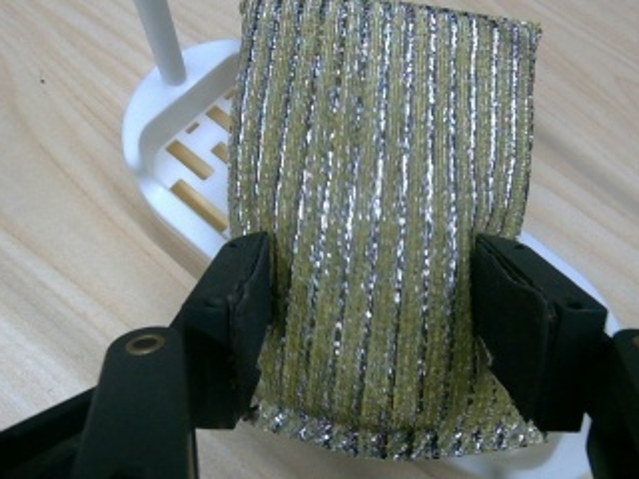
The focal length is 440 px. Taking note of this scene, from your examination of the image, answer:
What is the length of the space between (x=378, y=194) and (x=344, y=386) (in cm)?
3.9

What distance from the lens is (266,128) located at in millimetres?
93

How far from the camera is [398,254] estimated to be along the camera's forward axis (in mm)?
87

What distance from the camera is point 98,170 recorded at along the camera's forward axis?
0.151 meters

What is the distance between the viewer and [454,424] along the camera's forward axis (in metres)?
0.088

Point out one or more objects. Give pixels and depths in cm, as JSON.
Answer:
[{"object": "glittery sponge", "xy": [380, 200], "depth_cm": 8.7}]

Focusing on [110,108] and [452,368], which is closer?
[452,368]

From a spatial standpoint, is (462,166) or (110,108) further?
(110,108)

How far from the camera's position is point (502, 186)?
92 millimetres

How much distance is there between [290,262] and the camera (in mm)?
91

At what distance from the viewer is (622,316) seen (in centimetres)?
15.1

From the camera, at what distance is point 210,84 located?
0.463ft

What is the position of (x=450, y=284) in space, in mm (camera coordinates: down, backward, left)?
(9, -88, -27)

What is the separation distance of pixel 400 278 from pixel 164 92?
0.094m

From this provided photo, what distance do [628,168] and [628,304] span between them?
0.057m

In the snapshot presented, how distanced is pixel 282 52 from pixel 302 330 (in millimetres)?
58

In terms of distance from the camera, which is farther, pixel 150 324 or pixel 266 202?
pixel 150 324

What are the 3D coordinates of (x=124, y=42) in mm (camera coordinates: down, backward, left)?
(-75, -168, 74)
